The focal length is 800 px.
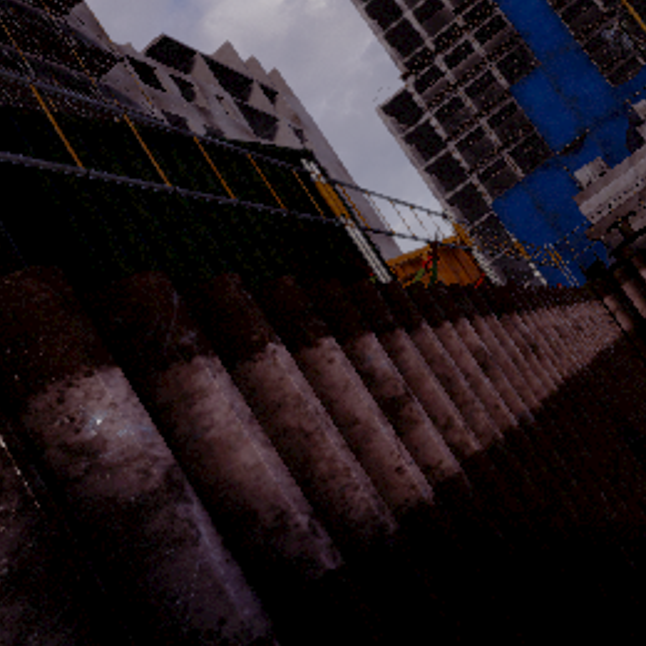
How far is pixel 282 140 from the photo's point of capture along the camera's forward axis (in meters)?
66.1

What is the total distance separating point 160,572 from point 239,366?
3.68 ft

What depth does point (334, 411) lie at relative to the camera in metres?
3.66

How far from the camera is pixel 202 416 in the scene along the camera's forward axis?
111 inches

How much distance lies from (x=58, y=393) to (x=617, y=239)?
18836 millimetres

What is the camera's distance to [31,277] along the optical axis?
8.21 feet

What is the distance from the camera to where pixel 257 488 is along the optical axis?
9.06 feet

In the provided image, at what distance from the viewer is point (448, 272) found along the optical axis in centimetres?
1247

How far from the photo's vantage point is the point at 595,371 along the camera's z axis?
32.4ft

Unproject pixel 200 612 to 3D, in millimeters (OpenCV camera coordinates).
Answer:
(-288, 750, 2254)

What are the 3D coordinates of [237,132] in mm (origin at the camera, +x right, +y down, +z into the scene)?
(-5161, -12946, 55451)

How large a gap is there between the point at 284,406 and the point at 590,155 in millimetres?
74067

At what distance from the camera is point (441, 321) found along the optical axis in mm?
5589

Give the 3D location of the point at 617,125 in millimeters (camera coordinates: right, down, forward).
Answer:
(27784, -18678, 69826)

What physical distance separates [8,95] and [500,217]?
5138cm

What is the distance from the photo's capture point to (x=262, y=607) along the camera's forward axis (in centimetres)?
235
